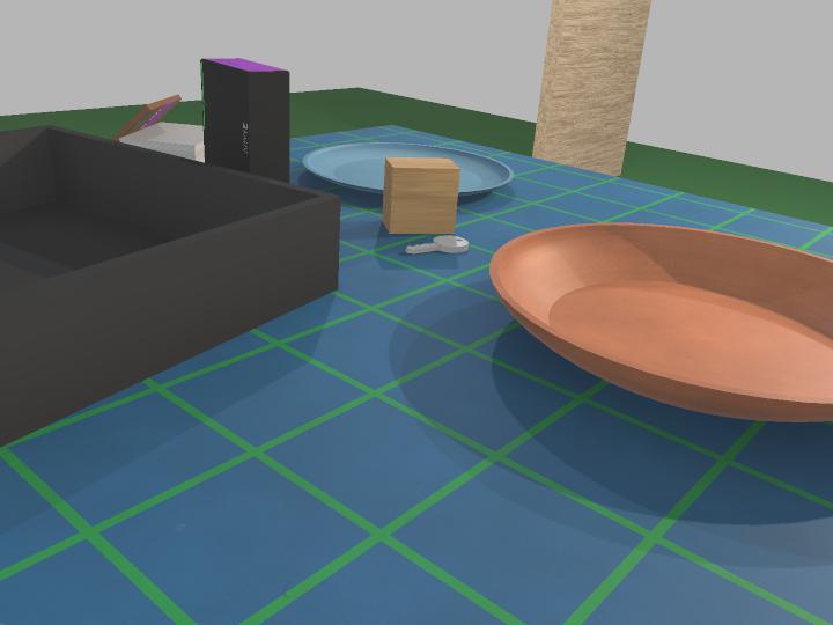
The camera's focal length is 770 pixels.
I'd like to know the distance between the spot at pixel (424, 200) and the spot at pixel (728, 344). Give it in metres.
0.20
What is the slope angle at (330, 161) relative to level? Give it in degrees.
17
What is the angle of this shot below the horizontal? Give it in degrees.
24
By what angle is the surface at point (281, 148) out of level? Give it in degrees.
90
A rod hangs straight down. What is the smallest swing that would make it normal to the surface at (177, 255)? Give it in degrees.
90
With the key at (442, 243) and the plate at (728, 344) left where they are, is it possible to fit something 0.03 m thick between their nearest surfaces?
Yes
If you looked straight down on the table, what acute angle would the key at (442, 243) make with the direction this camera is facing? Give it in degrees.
56
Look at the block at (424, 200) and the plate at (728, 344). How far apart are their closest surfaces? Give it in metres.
0.08
